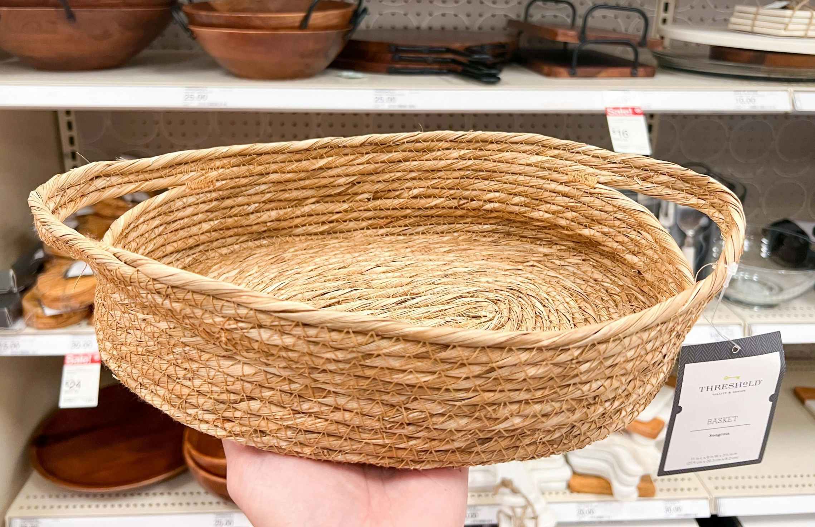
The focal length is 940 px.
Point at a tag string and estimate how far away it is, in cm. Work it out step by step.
Location: (719, 301)
Opposite edges: (715, 262), (733, 352)
Size in the image = sqrt((733 - 715)^2 + (352 - 262)^2) = 92 px
Actual size ≈ 4.5 cm
Distance = focal length * actual size / size in the image = 940 * 4.5 / 92 = 46.0 cm
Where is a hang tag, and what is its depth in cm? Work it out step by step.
Location: (723, 405)
Opposite edges: (681, 473), (769, 333)
Size in the image = sqrt((769 - 681)^2 + (473 - 333)^2) = 165 px
Actual size ≈ 9.1 cm
Distance = focal length * actual size / size in the image = 940 * 9.1 / 165 = 51.8 cm
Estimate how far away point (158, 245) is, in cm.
56.8
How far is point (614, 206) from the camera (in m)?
0.587
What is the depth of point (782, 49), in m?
0.652
